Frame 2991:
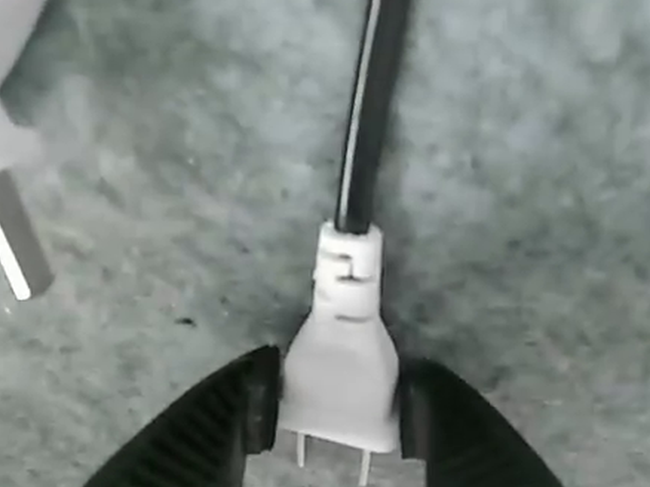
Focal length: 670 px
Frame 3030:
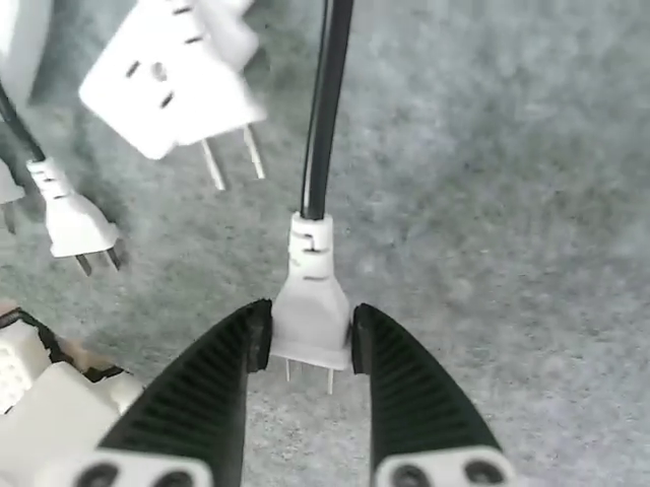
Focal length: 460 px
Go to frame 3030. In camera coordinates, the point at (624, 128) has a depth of 6 inches.
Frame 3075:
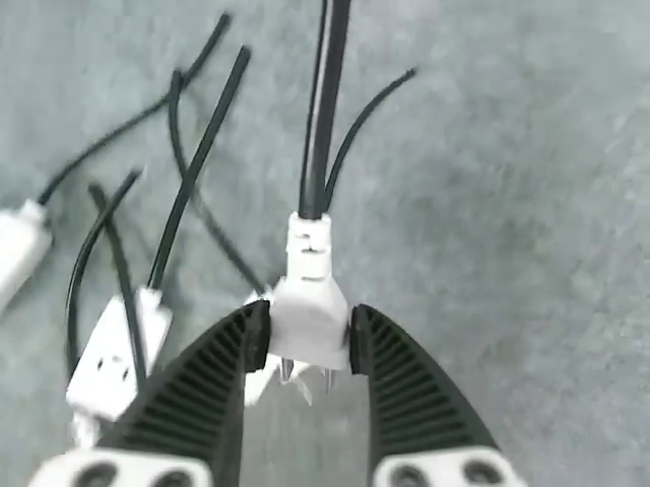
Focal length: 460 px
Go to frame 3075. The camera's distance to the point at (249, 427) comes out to 9 inches.
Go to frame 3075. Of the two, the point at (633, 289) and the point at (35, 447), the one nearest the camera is the point at (35, 447).
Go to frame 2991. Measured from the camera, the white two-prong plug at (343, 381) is 4 inches away.
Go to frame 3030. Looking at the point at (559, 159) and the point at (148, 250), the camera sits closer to the point at (559, 159).
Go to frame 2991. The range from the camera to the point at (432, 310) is 4 inches.
